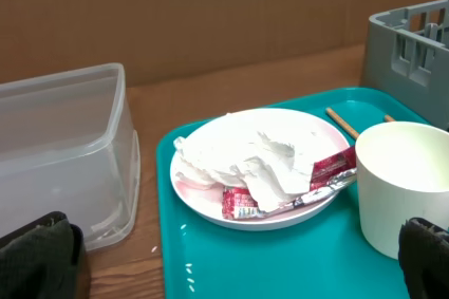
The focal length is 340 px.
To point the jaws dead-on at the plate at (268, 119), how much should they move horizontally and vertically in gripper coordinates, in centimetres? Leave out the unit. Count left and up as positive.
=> [-3.9, -13.0]
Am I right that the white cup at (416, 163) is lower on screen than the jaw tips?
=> No.
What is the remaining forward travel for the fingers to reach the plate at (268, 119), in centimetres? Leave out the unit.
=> 31.4
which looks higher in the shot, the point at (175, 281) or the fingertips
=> The fingertips.
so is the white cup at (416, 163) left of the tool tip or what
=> No.
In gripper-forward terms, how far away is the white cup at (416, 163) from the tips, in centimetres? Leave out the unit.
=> 15.3
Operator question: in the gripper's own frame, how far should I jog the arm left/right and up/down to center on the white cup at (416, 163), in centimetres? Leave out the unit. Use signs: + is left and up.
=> [-14.2, -8.4]
